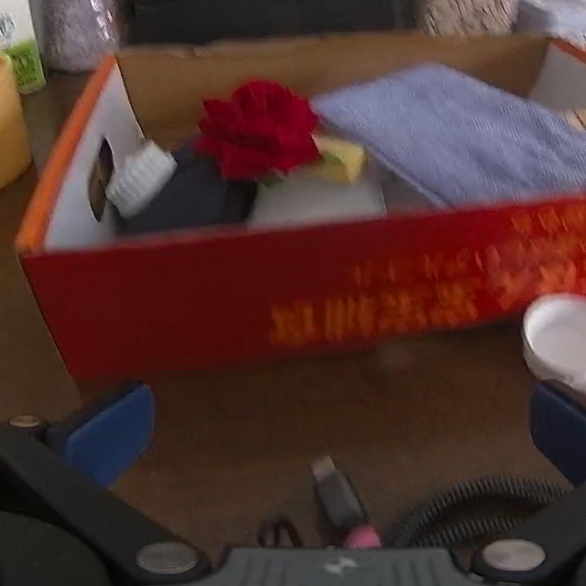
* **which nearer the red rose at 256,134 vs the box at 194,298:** The box.
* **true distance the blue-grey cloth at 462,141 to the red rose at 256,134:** 10 cm.
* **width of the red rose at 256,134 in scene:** 6 cm.
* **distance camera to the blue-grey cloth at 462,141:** 28 cm.
